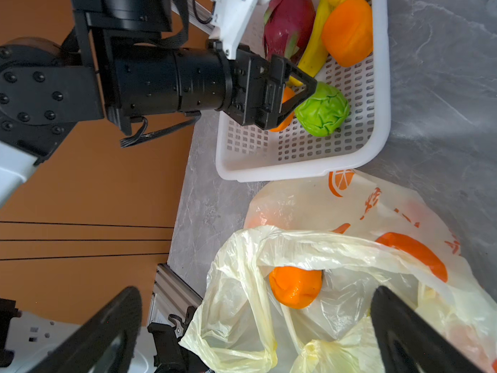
Operator: Identify which of the orange seen at (x=347, y=30) and the pale-yellow plastic bag seen at (x=392, y=245) is farther from the gripper's fingertips.
Robot: orange
Operator: is the robot hand on the right or left of the green fruit seen at (x=323, y=112) in this shot?
Robot: left
Operator: Does shifting the banana leftward increase its distance from the gripper?
Robot: No
Operator: camera-relative depth of the banana versus the pale-yellow plastic bag seen at (x=392, y=245): closer or farther?
Robot: farther
Operator: Is the pale-yellow plastic bag seen at (x=392, y=245) farther from the camera than the green fruit seen at (x=323, y=112)? Answer farther if so, closer if not.
Robot: closer
